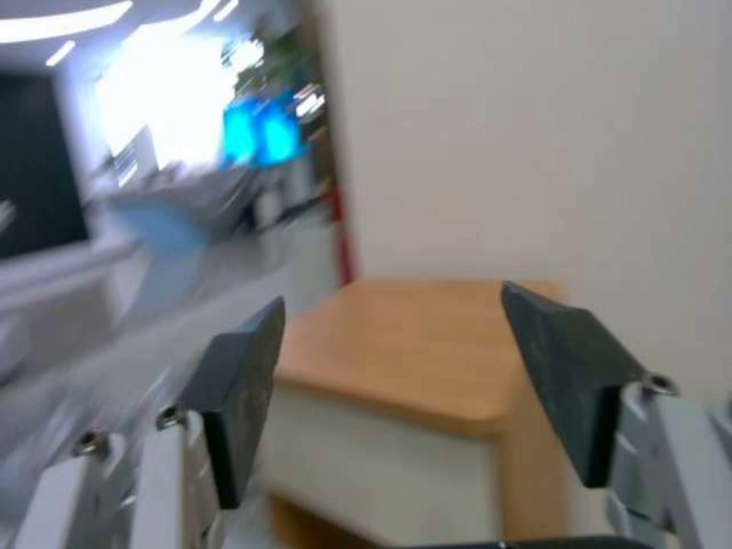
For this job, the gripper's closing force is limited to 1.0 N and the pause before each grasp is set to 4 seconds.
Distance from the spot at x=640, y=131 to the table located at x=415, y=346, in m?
0.379 m.
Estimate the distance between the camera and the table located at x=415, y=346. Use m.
0.468 m.
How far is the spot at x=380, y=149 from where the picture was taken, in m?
0.716 m.
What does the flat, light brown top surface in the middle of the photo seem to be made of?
It seems to be made of wood or a wood-like laminate.
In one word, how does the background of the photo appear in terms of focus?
Blurry
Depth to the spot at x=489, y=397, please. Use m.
0.342 m.
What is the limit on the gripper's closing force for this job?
1.0 N
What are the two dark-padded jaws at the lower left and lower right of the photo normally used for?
Gripping and holding objects
